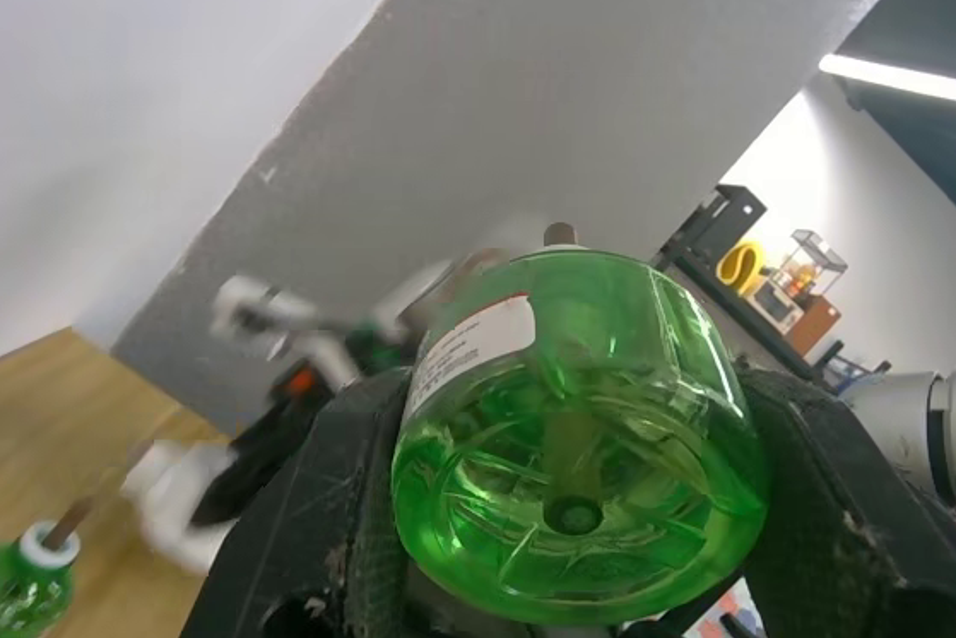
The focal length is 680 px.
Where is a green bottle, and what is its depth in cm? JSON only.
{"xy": [580, 474], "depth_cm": 7.7}
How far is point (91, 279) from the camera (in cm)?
50.4
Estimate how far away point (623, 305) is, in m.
0.083
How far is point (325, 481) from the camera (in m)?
0.069
